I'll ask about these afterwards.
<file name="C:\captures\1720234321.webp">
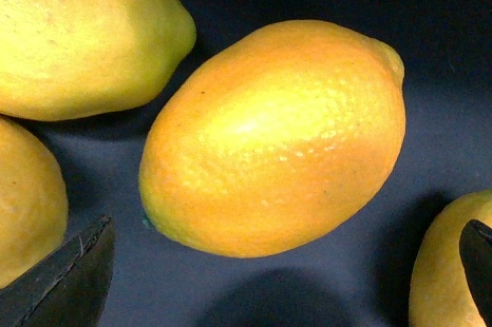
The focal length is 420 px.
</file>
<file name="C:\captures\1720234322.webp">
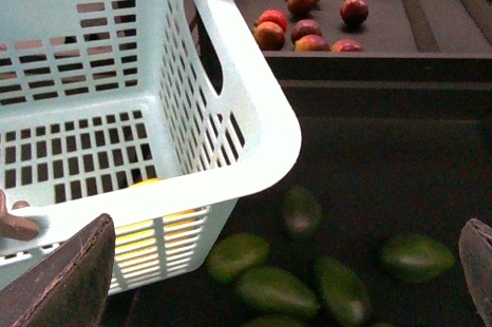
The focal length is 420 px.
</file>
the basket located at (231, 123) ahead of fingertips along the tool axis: 14.7 cm
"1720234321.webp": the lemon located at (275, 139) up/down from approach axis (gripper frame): up: 1.7 cm
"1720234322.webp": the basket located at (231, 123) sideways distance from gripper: left: 2.1 cm
